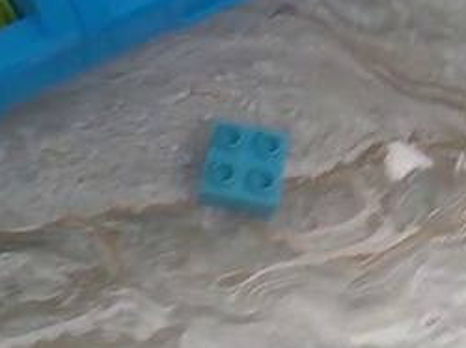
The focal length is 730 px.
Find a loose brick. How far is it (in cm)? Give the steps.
Position in the image: (245, 166)
Edges: (236, 207), (252, 127)
Apparent size = sqrt((252 - 236)**2 + (207 - 127)**2) = 82 px
Real size ~ 3.5 cm
Depth = focal length * real size / apparent size = 730 * 3.5 / 82 = 31.2 cm
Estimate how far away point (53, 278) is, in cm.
29.1
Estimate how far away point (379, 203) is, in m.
0.319
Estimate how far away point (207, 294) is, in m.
0.296
